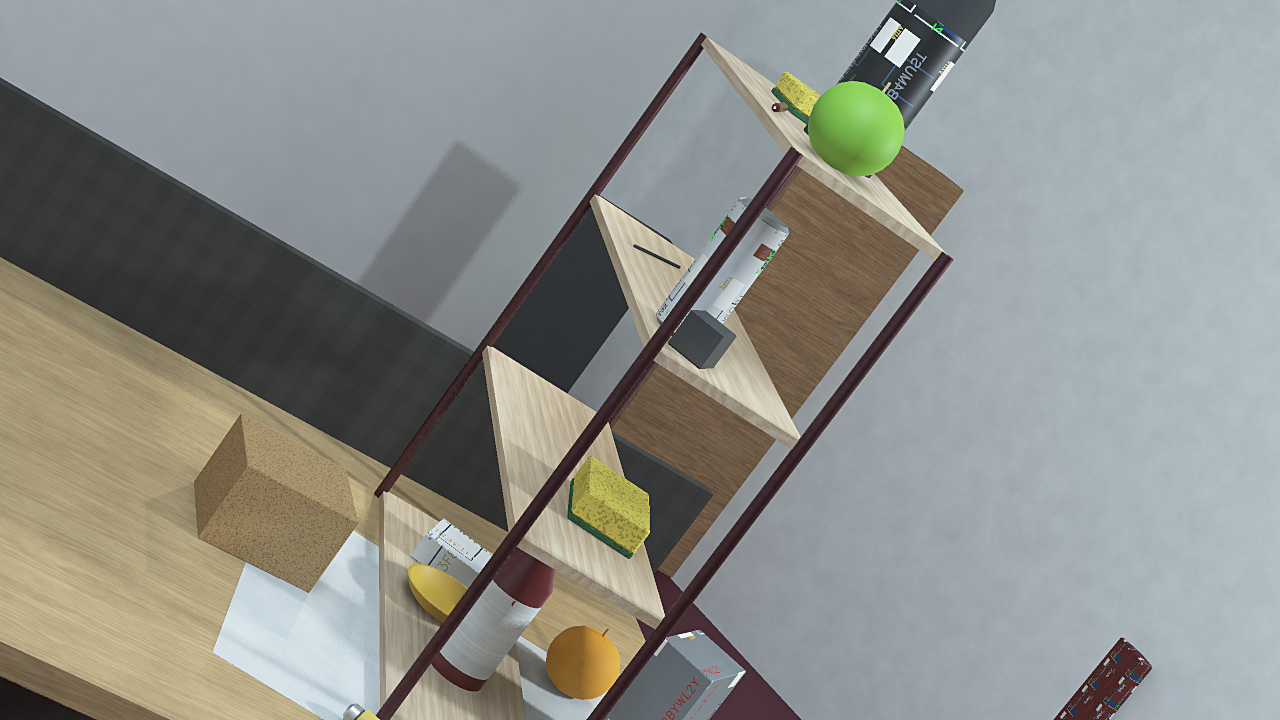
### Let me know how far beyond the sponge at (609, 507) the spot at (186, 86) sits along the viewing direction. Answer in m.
2.84

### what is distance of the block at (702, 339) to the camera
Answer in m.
1.78

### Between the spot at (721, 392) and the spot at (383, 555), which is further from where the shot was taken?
spot at (383, 555)

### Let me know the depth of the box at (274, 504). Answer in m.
1.92

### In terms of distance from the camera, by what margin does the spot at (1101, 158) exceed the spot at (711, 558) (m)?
3.19

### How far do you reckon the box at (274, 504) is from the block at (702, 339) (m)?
0.44

